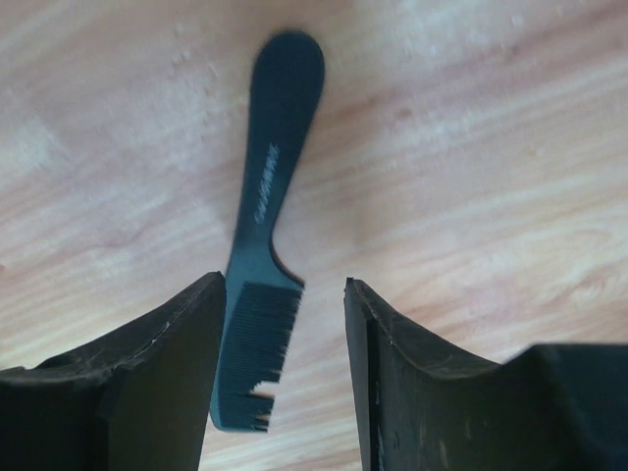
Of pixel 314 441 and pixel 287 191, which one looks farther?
pixel 314 441

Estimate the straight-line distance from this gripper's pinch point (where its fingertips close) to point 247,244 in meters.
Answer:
0.023

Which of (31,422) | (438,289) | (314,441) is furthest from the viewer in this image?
(314,441)

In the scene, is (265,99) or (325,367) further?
(325,367)

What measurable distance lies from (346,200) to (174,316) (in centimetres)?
7.4

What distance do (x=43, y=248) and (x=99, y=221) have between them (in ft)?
0.098

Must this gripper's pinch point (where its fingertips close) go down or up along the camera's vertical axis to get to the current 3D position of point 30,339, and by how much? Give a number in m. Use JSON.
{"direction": "down", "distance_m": 0.032}

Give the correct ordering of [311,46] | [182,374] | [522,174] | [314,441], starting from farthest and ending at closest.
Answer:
[314,441], [522,174], [311,46], [182,374]

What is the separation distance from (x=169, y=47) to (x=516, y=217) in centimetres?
12.9

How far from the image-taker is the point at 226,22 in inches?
4.60

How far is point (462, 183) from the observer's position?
0.146m

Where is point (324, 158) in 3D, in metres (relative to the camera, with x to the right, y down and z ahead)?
(0.003, -0.026, 0.141)

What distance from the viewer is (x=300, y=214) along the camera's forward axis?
0.154m

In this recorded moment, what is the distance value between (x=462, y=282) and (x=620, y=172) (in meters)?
0.065

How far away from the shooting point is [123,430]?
0.213 ft

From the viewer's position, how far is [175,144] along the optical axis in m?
0.138

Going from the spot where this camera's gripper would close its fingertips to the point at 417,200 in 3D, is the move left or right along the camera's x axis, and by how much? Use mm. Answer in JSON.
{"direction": "right", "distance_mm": 47}

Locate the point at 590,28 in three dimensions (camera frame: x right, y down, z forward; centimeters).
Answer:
(7.7, -5.8, 11.8)

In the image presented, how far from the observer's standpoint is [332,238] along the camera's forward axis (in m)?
0.160

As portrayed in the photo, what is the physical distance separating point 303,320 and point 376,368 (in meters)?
0.100

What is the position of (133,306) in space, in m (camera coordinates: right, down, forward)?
(-0.079, 0.031, 0.181)

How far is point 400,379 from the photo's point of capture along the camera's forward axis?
0.222ft

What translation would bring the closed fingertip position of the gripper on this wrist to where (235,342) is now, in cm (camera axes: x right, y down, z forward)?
(-2.4, 3.1, 4.0)

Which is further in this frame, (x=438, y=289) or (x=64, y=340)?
(x=64, y=340)

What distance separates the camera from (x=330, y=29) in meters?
0.118

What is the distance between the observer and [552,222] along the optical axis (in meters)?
0.155

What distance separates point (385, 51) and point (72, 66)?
0.307 feet
